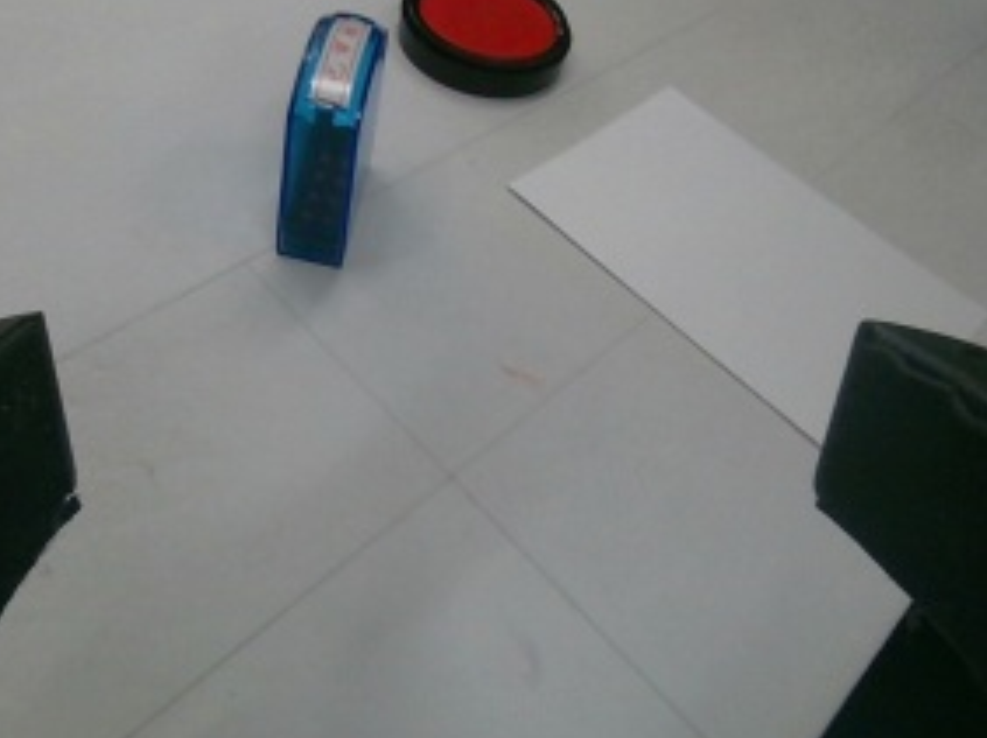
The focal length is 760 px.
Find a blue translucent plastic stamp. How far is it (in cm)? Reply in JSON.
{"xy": [334, 106], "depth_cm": 19.5}
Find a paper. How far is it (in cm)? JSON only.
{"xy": [761, 267], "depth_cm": 26.6}
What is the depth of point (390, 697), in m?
0.17
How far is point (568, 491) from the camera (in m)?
0.21
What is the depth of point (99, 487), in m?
0.19
